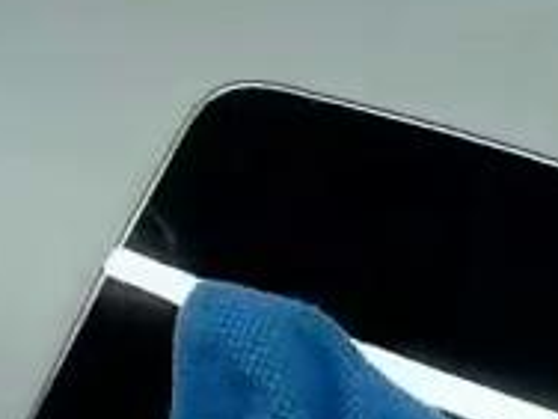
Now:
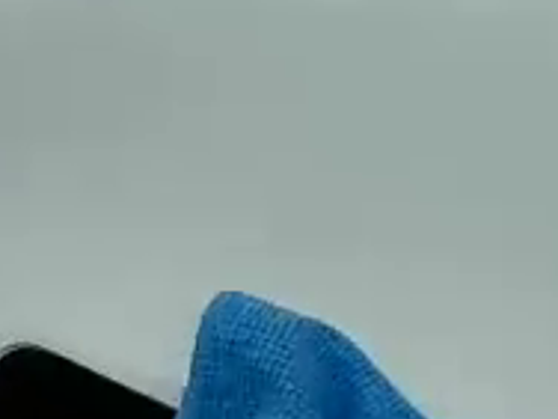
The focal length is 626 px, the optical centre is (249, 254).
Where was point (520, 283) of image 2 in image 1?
out of view
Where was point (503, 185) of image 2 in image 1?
out of view
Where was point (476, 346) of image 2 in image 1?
out of view
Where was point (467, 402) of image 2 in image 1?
out of view
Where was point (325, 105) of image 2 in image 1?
out of view
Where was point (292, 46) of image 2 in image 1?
out of view
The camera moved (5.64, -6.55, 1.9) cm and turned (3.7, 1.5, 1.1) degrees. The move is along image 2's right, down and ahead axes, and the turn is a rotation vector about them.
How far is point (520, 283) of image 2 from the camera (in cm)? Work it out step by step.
Same point in image 1: out of view, so can't triangulate
Estimated depth ≈ 14.8 cm
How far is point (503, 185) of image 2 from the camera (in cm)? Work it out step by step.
Same point in image 1: out of view, so can't triangulate
Estimated depth ≈ 16.1 cm
